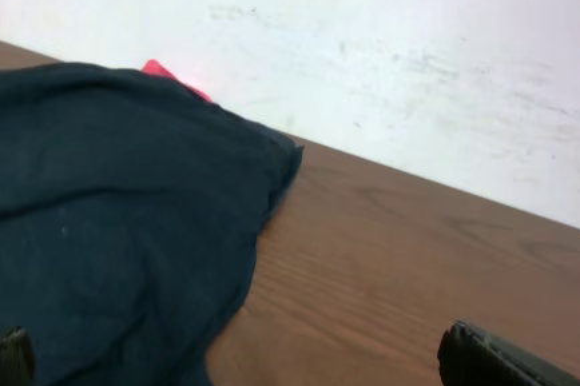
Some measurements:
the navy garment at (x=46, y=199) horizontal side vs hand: Left
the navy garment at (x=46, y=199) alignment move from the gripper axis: 0.11m left, 0.04m down
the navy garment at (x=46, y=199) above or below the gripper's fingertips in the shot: Above
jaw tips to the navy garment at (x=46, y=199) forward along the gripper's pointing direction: 0.16m
